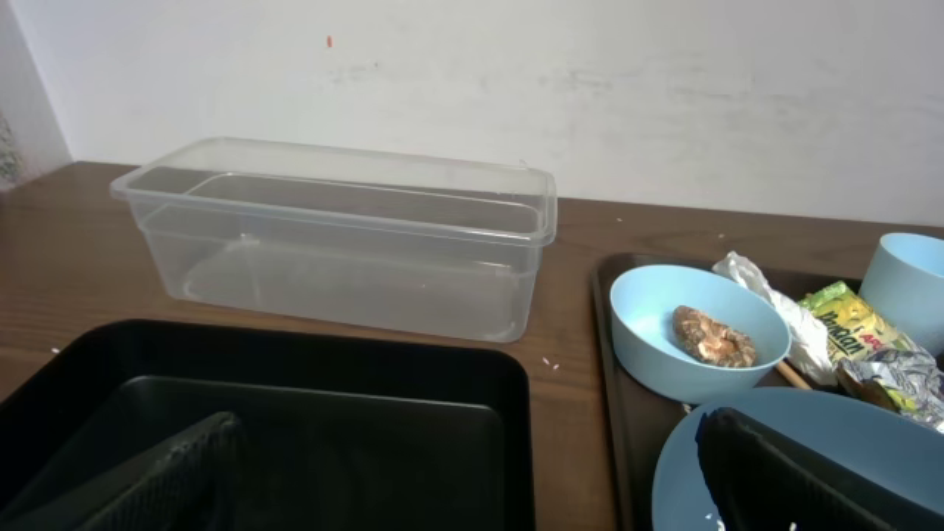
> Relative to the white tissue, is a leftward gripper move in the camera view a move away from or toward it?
Away from
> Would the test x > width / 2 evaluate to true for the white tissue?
Yes
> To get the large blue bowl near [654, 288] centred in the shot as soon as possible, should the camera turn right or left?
Right
